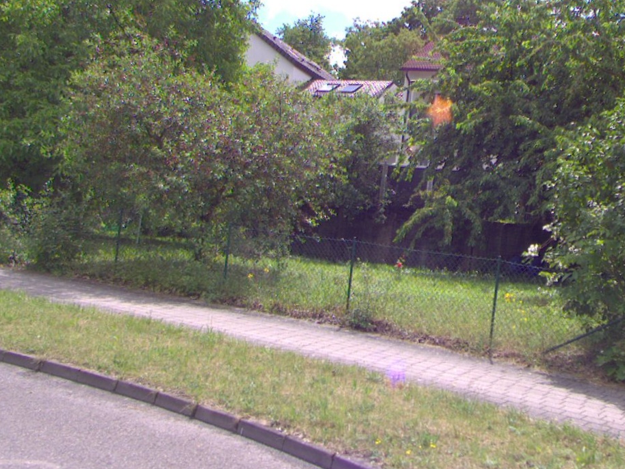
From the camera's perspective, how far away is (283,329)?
9398 millimetres

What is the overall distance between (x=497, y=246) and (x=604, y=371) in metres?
16.0

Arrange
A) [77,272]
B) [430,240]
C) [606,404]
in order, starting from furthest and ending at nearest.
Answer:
[430,240] → [77,272] → [606,404]

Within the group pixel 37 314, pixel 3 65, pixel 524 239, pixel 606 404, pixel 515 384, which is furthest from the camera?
pixel 524 239

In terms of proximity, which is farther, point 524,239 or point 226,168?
point 524,239

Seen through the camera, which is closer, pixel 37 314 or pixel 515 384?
pixel 515 384

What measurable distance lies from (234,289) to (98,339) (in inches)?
160

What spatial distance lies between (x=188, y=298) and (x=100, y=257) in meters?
4.14

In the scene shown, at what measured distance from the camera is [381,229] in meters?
25.9

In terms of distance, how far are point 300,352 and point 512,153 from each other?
1600cm

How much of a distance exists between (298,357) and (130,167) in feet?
21.7

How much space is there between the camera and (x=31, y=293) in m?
10.0

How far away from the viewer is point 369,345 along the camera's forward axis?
8.79 meters

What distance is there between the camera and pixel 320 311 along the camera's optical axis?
35.1 ft

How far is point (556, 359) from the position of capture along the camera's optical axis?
8.43m

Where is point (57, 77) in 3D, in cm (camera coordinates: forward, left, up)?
(1874, 659, 393)

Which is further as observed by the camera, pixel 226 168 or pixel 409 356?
pixel 226 168

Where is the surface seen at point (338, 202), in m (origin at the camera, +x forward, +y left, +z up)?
(27.09, -1.10, 1.23)

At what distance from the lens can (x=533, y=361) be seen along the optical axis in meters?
8.43

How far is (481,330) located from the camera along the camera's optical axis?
30.4 ft

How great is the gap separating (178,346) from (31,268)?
6.89m

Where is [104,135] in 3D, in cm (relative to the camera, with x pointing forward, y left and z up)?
(1269, 367, 170)

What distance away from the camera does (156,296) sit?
11.5m
